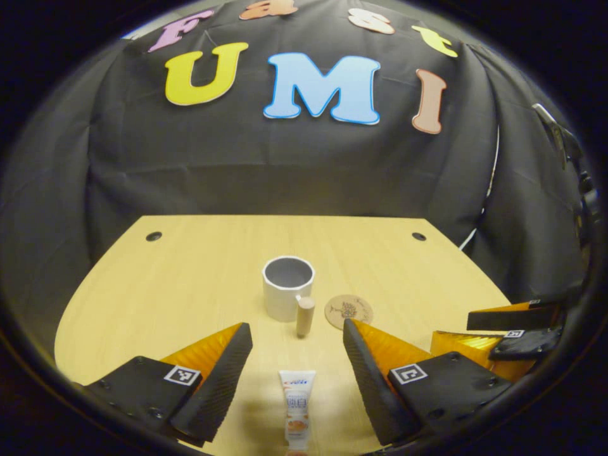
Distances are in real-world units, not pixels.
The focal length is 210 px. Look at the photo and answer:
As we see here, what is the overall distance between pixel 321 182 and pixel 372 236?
29.0 cm

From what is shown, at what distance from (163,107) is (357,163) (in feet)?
2.62

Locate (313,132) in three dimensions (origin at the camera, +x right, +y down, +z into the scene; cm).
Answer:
(3.4, -37.6, 63.4)

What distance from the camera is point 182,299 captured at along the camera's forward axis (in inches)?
12.51

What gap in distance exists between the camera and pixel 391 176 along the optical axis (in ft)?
2.42

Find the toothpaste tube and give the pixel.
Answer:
(297,405)

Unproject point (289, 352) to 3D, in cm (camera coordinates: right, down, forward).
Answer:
(-2.1, 21.4, 25.3)

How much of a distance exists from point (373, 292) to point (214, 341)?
37.1 cm

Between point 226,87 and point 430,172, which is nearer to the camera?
point 226,87

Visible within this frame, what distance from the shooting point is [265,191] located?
72.7 centimetres

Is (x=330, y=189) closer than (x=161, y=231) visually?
No

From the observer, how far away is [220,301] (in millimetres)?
335

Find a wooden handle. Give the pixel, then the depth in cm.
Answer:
(305,317), 24.7 cm

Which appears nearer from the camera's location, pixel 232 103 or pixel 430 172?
pixel 232 103

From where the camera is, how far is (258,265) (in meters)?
0.45

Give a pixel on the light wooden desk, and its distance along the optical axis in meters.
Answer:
(178, 285), 0.351 meters

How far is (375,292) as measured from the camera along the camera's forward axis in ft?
1.30

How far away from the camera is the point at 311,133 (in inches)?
24.99

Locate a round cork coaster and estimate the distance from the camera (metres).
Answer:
[348, 310], 0.342 metres

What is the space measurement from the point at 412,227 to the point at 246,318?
72.7cm

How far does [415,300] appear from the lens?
37.5cm

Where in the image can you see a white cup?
(289, 288)
